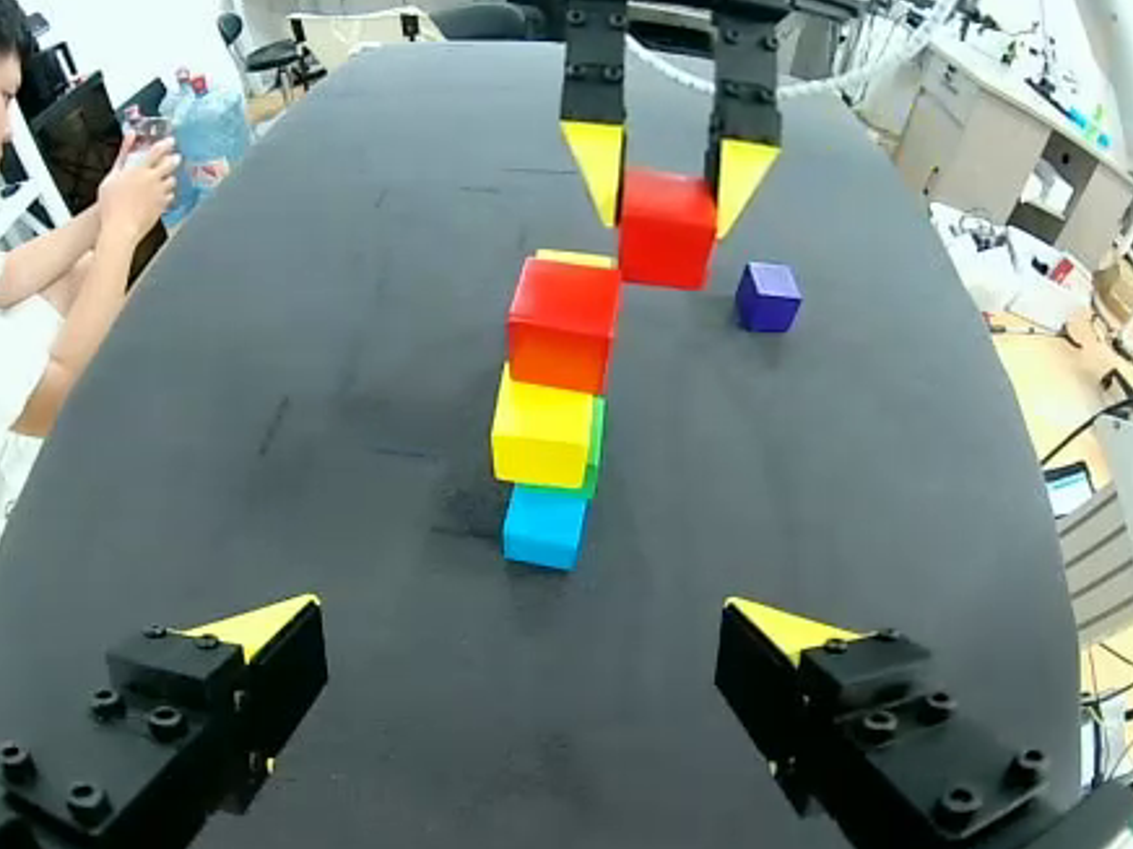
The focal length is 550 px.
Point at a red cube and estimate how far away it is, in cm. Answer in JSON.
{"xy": [565, 305], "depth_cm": 16.1}
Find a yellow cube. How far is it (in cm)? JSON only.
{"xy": [541, 421], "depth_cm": 17.1}
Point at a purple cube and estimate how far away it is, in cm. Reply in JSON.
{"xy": [767, 292], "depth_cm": 29.0}
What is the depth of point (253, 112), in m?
2.050
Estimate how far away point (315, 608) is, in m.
0.101
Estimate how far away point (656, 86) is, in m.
0.538
